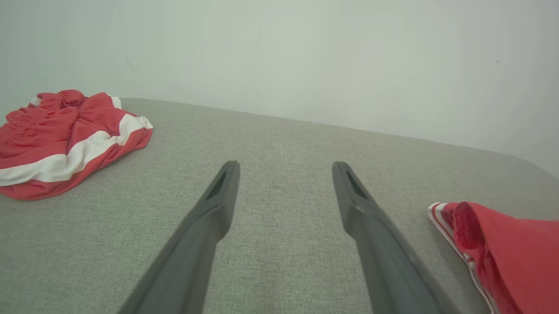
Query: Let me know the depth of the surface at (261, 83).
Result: 62.2 cm
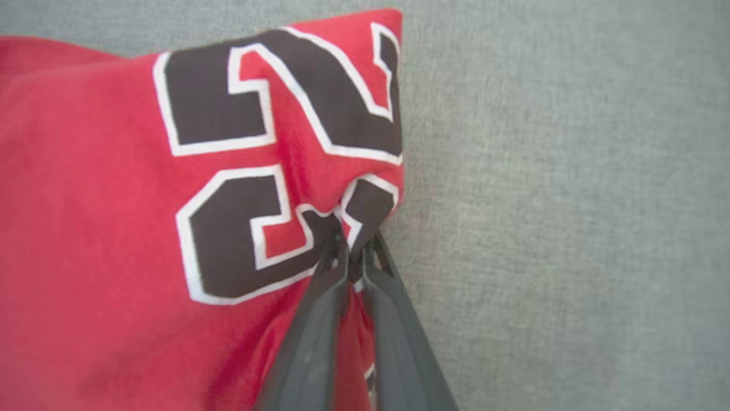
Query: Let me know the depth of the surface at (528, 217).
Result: 10.8 cm
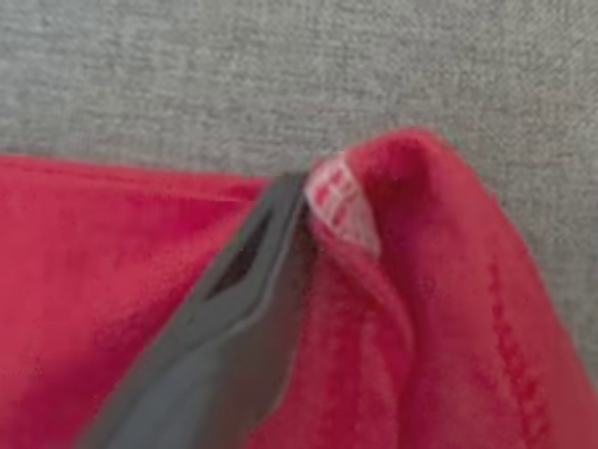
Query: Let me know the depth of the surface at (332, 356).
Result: 10.0 cm
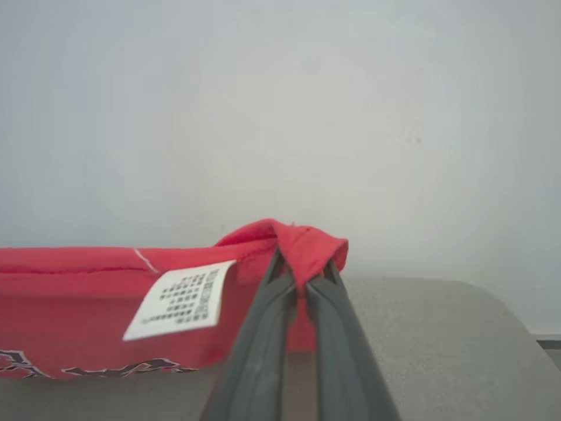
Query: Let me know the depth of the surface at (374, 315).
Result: 39.5 cm
